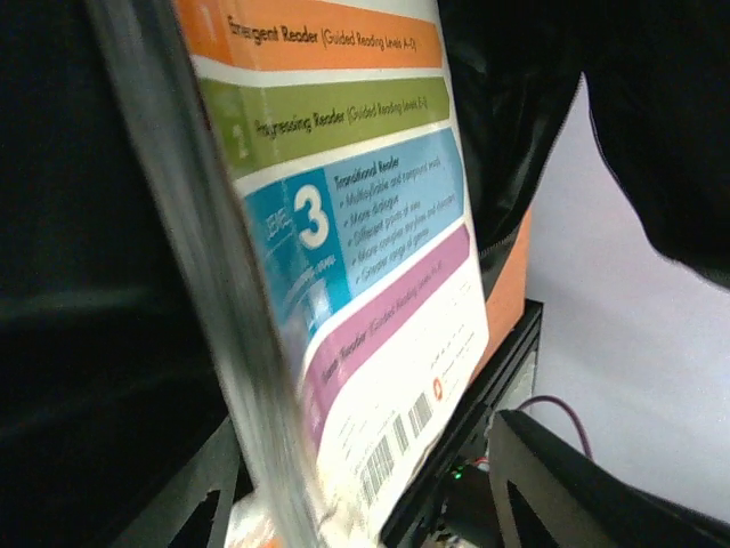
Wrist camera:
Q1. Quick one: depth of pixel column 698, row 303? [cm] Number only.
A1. 52

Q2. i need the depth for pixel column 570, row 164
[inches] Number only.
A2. 21

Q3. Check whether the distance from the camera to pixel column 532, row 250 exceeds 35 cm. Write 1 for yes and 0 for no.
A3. 1

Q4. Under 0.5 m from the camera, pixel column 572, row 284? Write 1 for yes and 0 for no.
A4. 0

